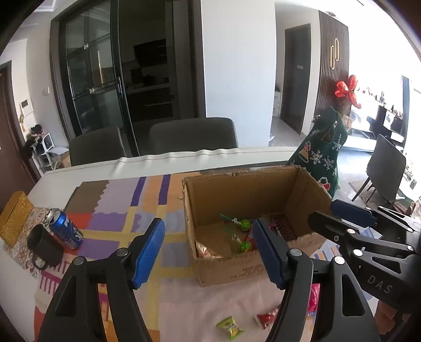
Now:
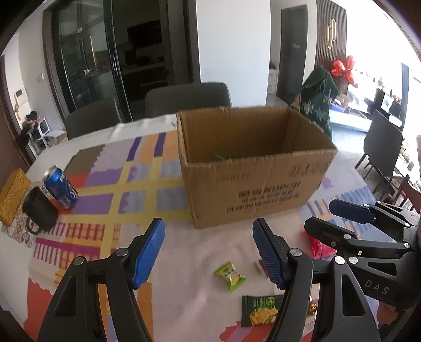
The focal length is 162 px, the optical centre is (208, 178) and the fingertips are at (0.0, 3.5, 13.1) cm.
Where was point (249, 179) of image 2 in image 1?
[253, 262]
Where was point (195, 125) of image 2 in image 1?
[202, 189]
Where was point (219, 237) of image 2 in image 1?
[222, 295]
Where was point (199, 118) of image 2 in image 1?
[205, 183]
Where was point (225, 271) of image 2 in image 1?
[227, 325]
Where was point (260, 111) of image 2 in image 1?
[268, 173]
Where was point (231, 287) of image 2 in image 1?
[231, 337]
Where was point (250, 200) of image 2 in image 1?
[253, 270]
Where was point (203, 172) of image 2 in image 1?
[210, 264]
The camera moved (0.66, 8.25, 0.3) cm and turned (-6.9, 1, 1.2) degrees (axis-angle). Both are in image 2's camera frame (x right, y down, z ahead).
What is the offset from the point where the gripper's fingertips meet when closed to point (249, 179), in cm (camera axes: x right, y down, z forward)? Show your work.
Same point in image 1: (253, 262)
Lens distortion: too large to triangulate
Depth by eye ≈ 19.2 cm
Right of the camera = (x - centre x) · depth / focal length = (249 - 208) · 19.2 / 162 = 4.9 cm
Down from the camera = (y - centre y) · depth / focal length = (179 - 178) · 19.2 / 162 = 0.1 cm
Offset = (right, down, depth) - fingertips = (4.9, 0.1, 19.2) - (0.0, 3.5, 13.1) = (4.9, -3.4, 6.1) cm
Would closing now pinch that exact spot? no
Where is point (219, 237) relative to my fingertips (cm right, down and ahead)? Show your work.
Same point in image 1: (222, 295)
Lens distortion: too large to triangulate
Depth by eye ≈ 26.3 cm
Right of the camera ≈ 1.8 cm
Down from the camera ≈ 10.1 cm
Offset = (right, down, depth) - fingertips = (1.8, 10.1, 26.3) - (0.0, 3.5, 13.1) = (1.8, 6.6, 13.2) cm
Would closing now pinch that exact spot? no
